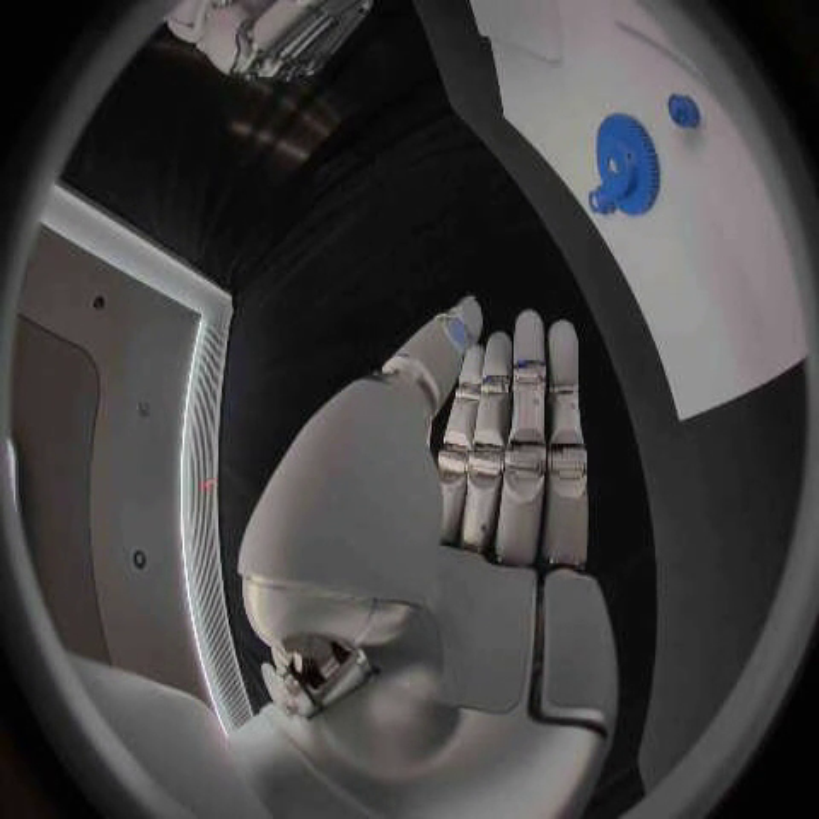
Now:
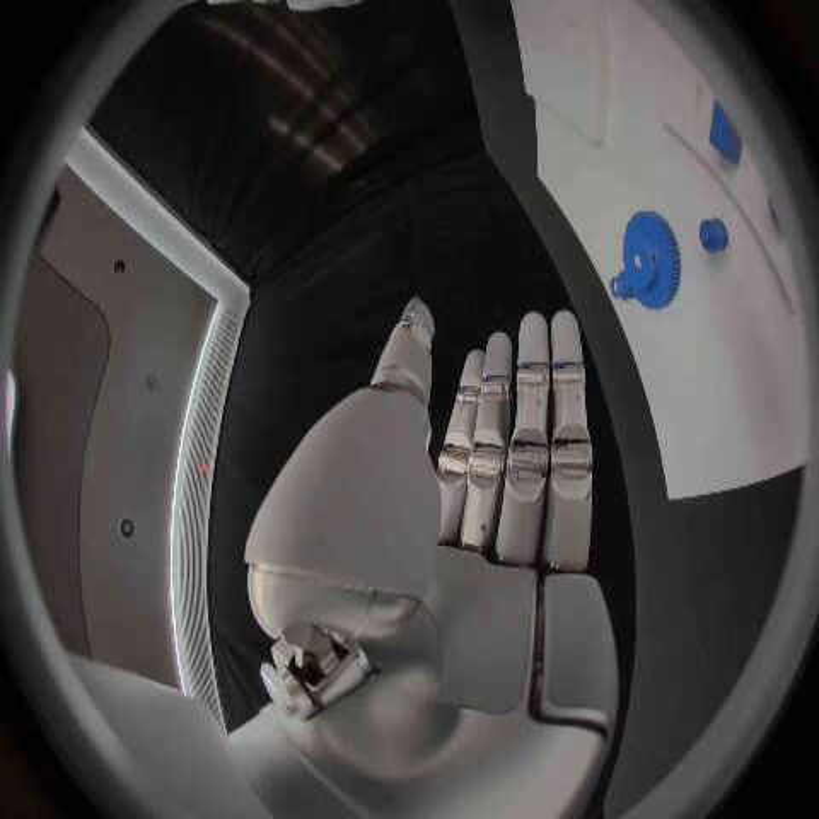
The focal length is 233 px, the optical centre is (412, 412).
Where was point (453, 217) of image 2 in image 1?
[426, 183]
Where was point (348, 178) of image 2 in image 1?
[316, 165]
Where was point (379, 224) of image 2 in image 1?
[353, 204]
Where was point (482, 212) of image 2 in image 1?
[455, 173]
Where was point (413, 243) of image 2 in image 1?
[389, 216]
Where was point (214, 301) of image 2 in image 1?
[196, 316]
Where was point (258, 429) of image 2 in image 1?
[255, 433]
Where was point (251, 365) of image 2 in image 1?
[242, 372]
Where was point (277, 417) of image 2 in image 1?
[272, 417]
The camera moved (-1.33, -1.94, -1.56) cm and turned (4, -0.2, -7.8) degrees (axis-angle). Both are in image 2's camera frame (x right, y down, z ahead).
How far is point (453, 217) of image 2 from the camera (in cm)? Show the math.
Same point in image 1: (426, 183)
Lens distortion: too large to triangulate
Depth by eye ~ 81.0 cm
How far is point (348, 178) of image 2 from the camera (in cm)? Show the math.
Same point in image 1: (316, 165)
Lens distortion: too large to triangulate
Depth by eye ~ 100.2 cm
